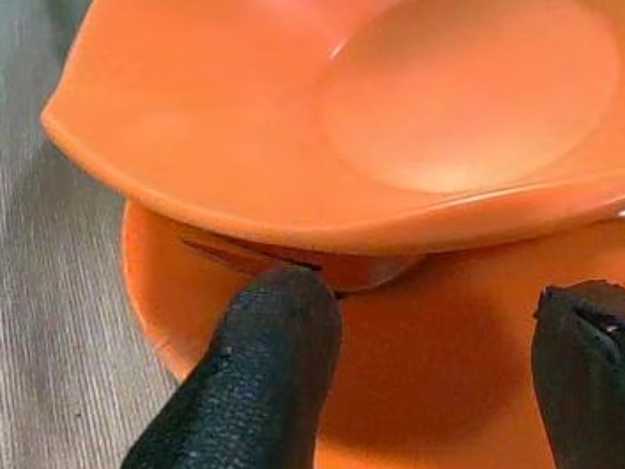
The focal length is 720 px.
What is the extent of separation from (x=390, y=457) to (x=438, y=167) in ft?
0.262

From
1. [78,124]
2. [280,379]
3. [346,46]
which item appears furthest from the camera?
[346,46]

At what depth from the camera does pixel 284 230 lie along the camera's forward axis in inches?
4.72

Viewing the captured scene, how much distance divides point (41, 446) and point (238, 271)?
63 mm

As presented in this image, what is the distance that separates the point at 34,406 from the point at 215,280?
0.054 m

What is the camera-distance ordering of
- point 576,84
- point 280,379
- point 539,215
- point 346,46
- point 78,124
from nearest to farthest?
1. point 280,379
2. point 539,215
3. point 78,124
4. point 576,84
5. point 346,46

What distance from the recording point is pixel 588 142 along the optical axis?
0.178 m

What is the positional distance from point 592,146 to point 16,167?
0.177m

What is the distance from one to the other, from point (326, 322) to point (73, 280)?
137 millimetres

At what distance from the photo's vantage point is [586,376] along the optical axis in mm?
79

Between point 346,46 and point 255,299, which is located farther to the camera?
point 346,46

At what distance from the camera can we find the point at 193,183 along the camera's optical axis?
0.507 ft

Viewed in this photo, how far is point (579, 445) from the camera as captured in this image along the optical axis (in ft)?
0.266

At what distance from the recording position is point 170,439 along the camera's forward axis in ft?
0.219

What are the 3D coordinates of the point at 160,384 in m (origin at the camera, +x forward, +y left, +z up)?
(0.183, 0.038, -0.038)

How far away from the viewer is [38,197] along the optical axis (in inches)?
9.30

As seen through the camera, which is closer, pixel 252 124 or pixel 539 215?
pixel 539 215

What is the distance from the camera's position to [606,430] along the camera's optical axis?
0.239 feet

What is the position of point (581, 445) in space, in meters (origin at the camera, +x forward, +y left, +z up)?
(0.080, -0.031, -0.024)

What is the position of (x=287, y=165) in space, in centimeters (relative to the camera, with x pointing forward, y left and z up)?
(18.6, 0.6, 1.7)

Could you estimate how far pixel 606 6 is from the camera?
0.651 feet

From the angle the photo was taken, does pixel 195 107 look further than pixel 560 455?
Yes

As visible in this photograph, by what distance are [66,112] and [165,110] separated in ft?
0.083
